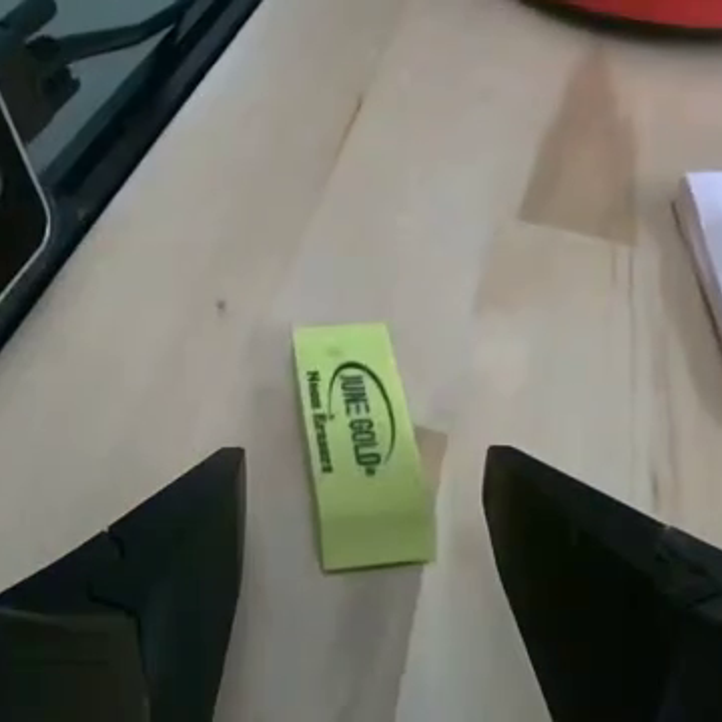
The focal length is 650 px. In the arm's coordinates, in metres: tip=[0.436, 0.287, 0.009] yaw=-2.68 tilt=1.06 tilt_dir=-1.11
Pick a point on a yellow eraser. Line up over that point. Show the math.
Yellow eraser: pixel (359, 446)
Going straight down, the gripper lands at: (372, 494)
Gap right in the picture ~ -0.002 m
Gap up in the picture ~ 0.010 m
Picture right, in the arm's axes = (cos(yaw), sin(yaw)) = (cos(-2.68), sin(-2.68)) = (-0.895, -0.445)
Picture up, in the arm's axes = (-sin(yaw), cos(yaw)) = (0.445, -0.895)
Move = gap right * picture right + gap up * picture up = -0.002 * (-0.895, -0.445) + 0.010 * (0.445, -0.895) = (0.006, -0.008) m
New position = tip + move = (0.436, 0.287) + (0.006, -0.008) = (0.442, 0.279) m
Length of the move = sqrt(0.006**2 + (-0.008)**2) = 0.010 m
Lined up before the move (within 0.02 m)? 0.010 < 0.02, so yes
